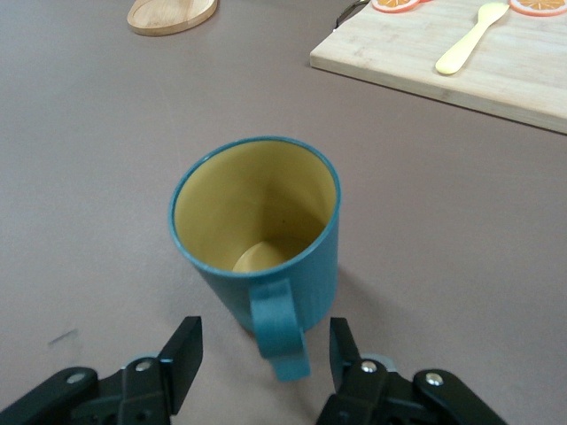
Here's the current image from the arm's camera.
[INFO] pixel of the board: (495, 71)
[INFO] the spot at (225, 297) observed depth (cm): 16.4
[INFO] pixel of the cup: (256, 222)
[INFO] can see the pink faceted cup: No.
